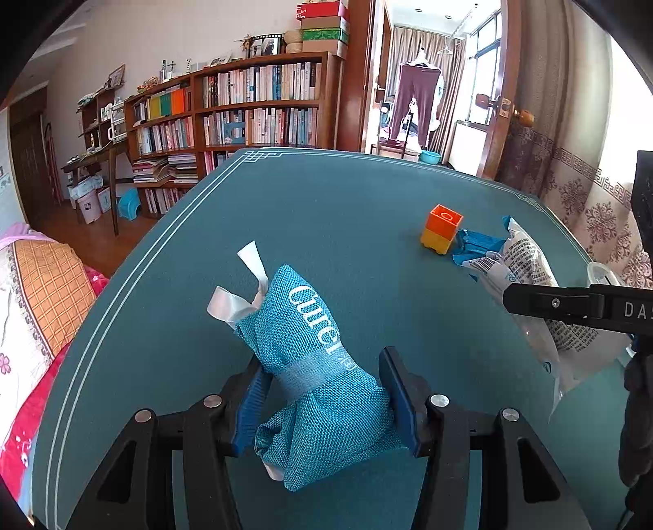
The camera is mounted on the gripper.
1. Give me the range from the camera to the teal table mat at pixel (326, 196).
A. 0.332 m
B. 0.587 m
A
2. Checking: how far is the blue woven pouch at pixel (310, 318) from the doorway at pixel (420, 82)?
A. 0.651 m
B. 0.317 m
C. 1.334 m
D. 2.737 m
D
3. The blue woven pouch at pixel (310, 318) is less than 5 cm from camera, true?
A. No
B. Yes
A
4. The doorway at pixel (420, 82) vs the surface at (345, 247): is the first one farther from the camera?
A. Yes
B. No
A
